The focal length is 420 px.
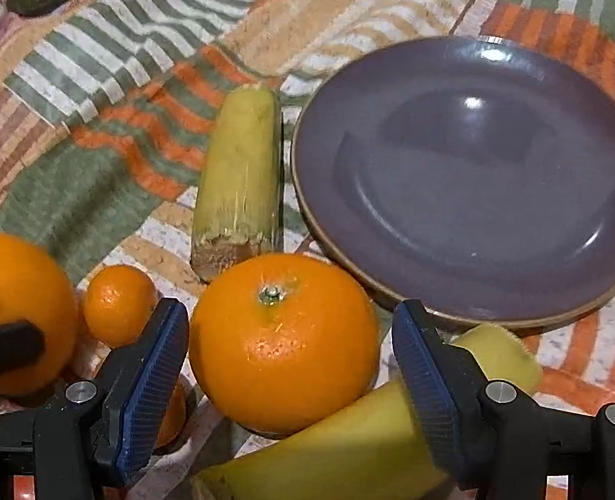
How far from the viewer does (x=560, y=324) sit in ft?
0.485

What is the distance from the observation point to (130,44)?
293mm

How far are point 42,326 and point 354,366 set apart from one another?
11.1cm

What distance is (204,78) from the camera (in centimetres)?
26.6

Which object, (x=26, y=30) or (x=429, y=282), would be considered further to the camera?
(x=26, y=30)

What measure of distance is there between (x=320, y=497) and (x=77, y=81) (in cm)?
31.6

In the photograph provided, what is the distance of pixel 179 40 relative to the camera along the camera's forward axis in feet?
0.974

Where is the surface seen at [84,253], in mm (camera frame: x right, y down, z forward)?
(-113, 4, 196)

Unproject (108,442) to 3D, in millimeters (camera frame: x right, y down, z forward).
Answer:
(-36, 37, 67)

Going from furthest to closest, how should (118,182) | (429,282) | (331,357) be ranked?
(118,182)
(429,282)
(331,357)

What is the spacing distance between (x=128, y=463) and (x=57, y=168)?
0.216 m

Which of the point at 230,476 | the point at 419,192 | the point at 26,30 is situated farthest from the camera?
the point at 26,30

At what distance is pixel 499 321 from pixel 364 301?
0.181 ft

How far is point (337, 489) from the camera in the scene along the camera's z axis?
0.097m

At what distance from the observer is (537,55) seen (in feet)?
0.720

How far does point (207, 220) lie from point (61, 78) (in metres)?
0.214

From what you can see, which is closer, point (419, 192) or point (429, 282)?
point (429, 282)

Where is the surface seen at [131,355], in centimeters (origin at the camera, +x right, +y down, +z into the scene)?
(-4.0, 2.5, 9.0)

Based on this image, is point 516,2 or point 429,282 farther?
point 516,2

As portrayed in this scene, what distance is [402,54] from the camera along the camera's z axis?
0.243m

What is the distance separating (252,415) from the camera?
0.408 feet

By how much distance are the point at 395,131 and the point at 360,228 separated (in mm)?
67

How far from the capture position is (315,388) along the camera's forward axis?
0.120 meters
